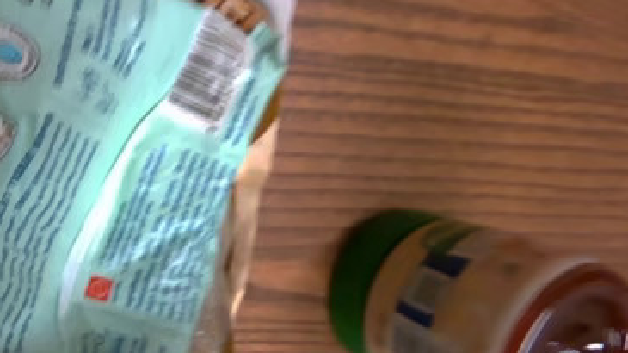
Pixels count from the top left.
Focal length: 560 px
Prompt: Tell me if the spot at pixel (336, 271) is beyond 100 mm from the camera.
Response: Yes

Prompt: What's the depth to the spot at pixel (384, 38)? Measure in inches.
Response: 8.4

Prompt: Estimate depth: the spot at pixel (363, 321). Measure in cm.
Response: 19.5

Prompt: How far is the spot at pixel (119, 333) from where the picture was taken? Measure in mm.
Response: 128

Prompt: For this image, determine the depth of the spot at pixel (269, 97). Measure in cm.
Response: 15.6

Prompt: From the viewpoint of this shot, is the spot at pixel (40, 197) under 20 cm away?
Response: Yes

